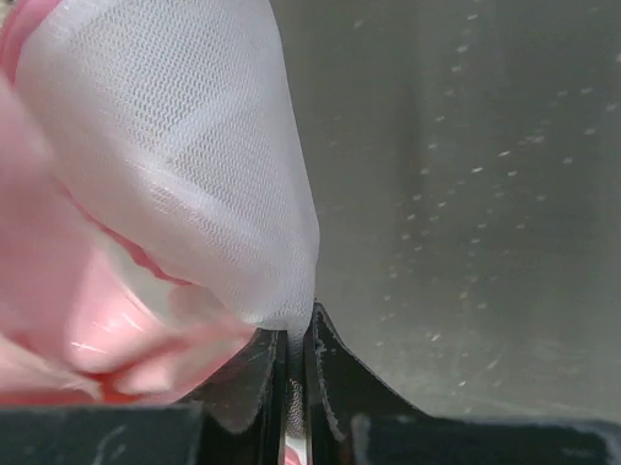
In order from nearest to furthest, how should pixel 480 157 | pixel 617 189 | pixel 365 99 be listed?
pixel 617 189 < pixel 480 157 < pixel 365 99

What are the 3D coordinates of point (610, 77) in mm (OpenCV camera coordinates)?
(137, -71, 219)

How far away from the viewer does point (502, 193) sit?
9.77 inches

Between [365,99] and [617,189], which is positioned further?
[365,99]

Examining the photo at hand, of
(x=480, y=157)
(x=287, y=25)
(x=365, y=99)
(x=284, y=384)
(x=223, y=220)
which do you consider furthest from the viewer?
(x=287, y=25)

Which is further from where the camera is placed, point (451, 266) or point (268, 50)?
point (451, 266)

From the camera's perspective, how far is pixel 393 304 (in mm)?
287

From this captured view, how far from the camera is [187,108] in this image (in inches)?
4.07

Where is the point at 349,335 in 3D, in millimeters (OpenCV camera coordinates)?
(25, 66, 307)

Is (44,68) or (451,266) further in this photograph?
(451,266)

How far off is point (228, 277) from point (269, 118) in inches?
1.52

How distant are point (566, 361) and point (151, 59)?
8.67 inches

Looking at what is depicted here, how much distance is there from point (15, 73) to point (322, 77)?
0.825 ft

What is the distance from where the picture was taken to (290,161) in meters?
0.118

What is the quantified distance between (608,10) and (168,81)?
0.711ft

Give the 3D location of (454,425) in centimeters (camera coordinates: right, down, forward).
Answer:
(1.0, 1.3, 3.3)

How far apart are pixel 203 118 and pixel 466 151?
0.192 m

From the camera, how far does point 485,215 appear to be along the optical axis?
0.254 meters

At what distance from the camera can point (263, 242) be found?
0.367ft

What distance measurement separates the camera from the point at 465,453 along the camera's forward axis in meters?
0.031

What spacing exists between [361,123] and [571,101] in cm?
12.2

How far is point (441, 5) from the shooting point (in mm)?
276

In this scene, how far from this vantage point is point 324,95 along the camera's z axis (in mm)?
330
